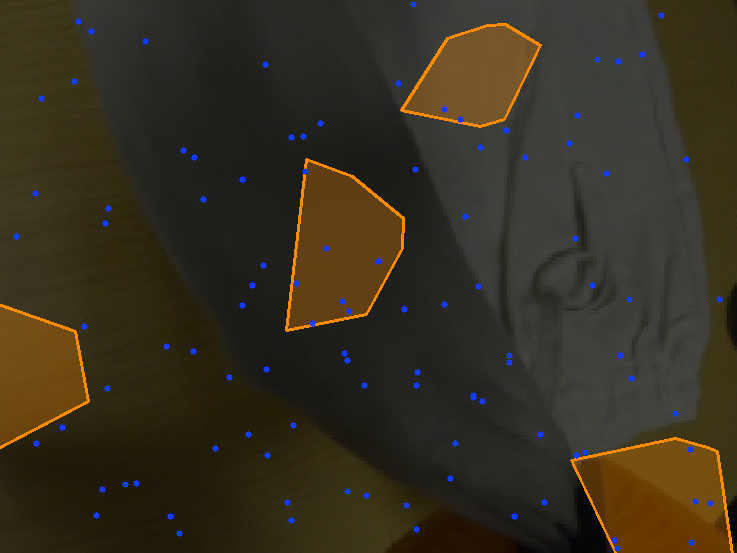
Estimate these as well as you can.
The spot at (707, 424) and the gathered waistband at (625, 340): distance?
approx 13.1 centimeters

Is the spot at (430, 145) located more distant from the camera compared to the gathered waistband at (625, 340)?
No.

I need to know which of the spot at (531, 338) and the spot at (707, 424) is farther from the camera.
The spot at (707, 424) is the farther one.

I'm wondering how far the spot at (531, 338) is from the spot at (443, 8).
16.1 centimeters

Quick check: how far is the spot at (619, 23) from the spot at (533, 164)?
It comes to 12.9 centimeters.

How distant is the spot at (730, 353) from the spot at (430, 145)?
That's roughly 28.7 centimeters.

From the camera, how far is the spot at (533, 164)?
Roughly 24.7 centimeters.

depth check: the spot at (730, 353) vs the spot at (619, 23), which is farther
I think the spot at (730, 353).

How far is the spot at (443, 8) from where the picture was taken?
22.1 centimeters, roughly.

